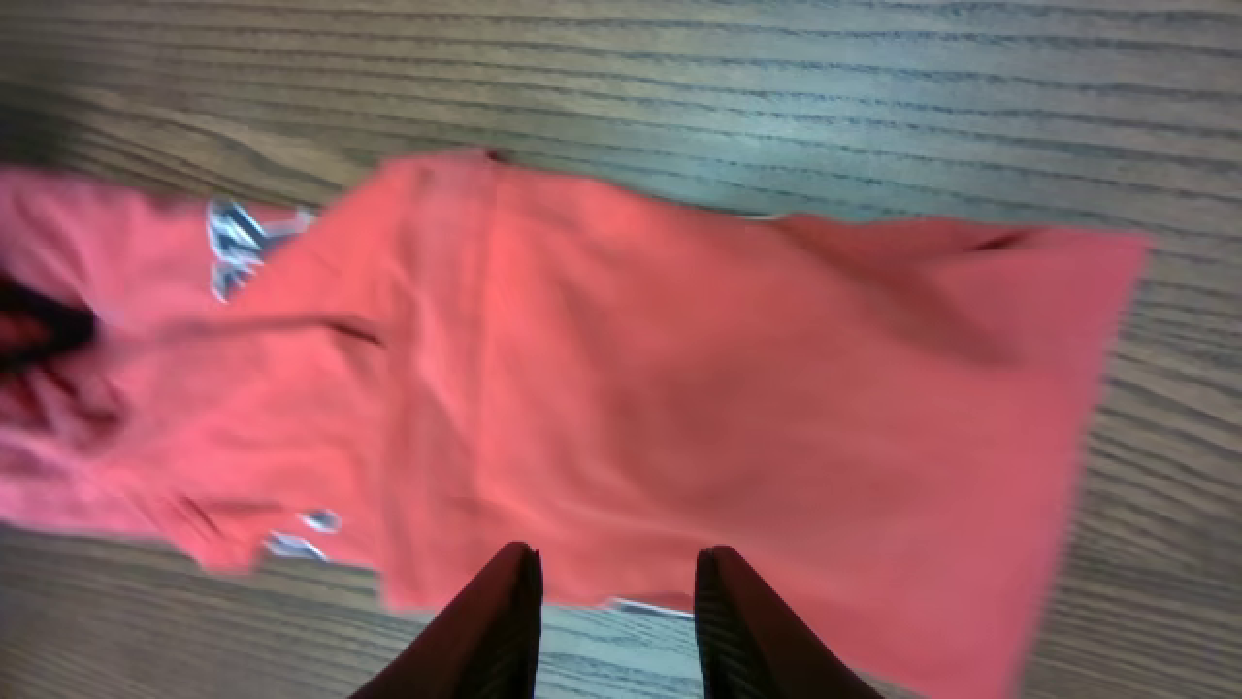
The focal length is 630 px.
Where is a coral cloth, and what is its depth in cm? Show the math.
Location: (557, 362)
Edge pixels: (96, 345), (1074, 471)
Apparent span = √((1074 − 96)² + (471 − 345)²) = 986 px
Physical span ≈ 39.1 cm
Depth = focal length × physical span / apparent span = 630 × 39.1 / 986 = 25.0 cm
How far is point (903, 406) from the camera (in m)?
0.214
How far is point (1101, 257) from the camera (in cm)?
19.5
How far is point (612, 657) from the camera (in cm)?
26.0
